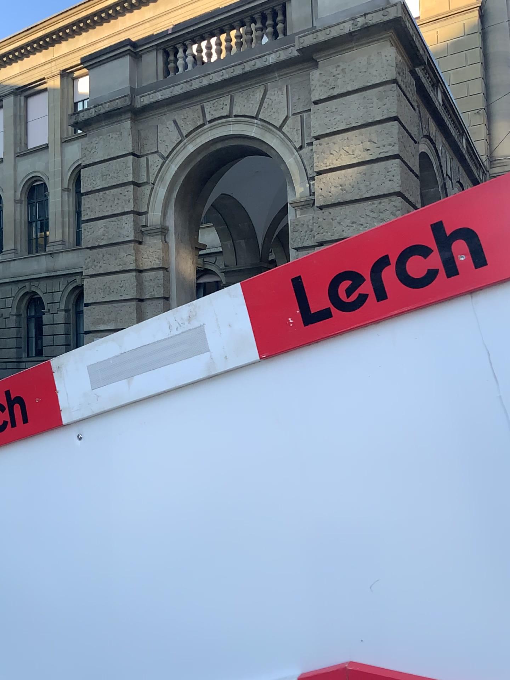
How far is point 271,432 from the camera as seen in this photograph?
1003 mm

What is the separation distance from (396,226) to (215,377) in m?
0.43

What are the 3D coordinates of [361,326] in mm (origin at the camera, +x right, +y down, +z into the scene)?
(175, -10, 923)

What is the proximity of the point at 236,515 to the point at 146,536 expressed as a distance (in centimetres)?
22

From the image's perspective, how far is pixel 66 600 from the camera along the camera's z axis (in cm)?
123

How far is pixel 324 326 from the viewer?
94cm

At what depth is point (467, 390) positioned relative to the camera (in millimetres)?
852

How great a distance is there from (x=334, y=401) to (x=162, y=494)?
16.1 inches

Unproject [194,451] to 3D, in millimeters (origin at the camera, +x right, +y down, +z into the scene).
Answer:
(-115, 227, 1081)

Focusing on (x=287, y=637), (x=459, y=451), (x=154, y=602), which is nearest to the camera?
(x=459, y=451)

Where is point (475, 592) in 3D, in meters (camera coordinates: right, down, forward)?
(0.33, 0.38, 0.83)

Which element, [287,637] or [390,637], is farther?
[287,637]

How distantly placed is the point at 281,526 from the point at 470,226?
583 millimetres

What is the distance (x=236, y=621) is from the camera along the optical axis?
102 centimetres

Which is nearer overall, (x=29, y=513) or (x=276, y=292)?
(x=276, y=292)

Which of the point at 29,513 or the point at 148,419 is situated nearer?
the point at 148,419

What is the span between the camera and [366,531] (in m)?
0.91

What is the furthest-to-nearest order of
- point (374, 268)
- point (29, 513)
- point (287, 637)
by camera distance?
point (29, 513) → point (287, 637) → point (374, 268)

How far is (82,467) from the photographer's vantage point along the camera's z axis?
1.22m

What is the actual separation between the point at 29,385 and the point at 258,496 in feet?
1.99

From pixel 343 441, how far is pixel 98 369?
527mm

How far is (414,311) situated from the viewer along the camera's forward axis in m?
0.89

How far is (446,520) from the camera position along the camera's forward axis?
854 millimetres
